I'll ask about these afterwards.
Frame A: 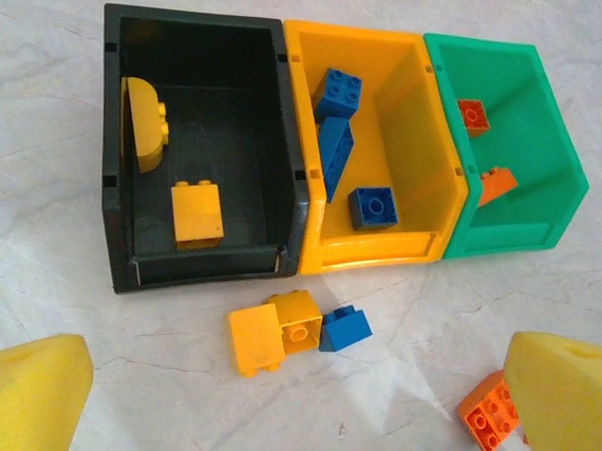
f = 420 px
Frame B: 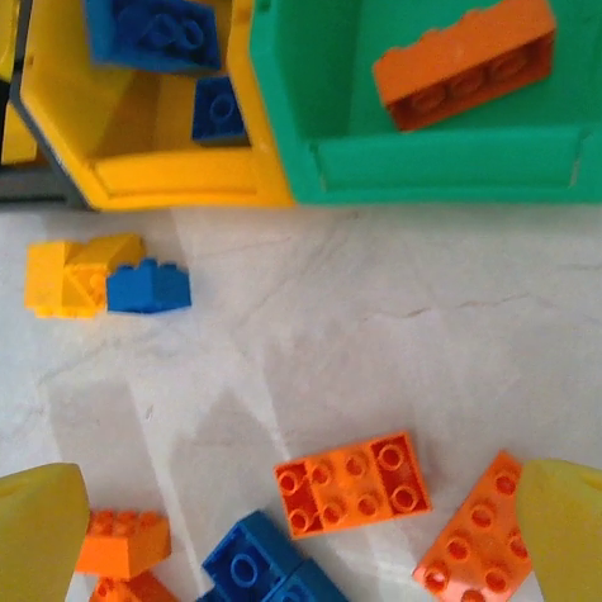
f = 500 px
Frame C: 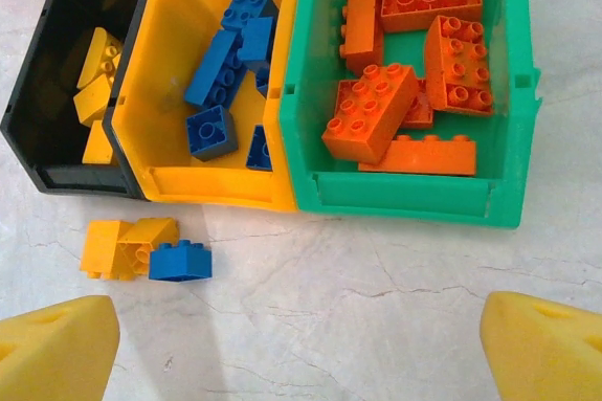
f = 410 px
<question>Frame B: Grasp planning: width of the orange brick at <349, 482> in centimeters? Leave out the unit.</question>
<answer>3.2</answer>
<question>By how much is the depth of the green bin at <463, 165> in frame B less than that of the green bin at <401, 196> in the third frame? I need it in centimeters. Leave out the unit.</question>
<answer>4.7</answer>
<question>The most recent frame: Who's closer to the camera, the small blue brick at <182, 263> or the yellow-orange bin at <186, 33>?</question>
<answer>small blue brick</answer>
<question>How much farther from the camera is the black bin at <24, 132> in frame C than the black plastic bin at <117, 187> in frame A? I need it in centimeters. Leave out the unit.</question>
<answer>10.0</answer>
